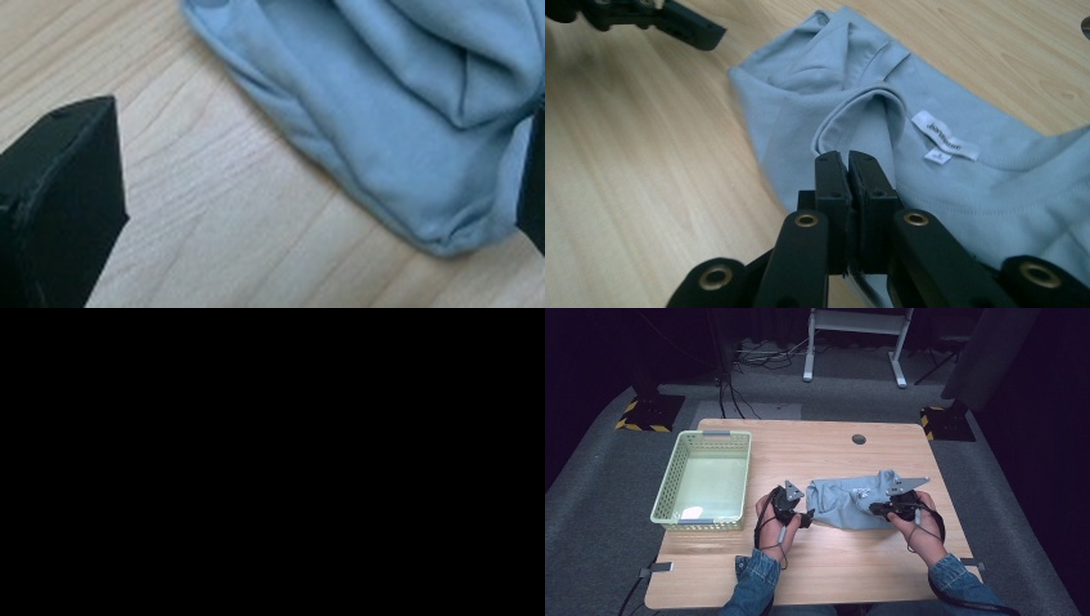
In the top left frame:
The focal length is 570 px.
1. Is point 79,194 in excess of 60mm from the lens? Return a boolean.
true
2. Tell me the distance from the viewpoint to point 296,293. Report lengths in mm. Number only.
134
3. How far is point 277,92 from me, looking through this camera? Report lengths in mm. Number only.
152
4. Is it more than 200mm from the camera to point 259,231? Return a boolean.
false
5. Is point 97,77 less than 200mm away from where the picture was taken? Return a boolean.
true
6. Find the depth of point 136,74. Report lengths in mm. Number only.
165
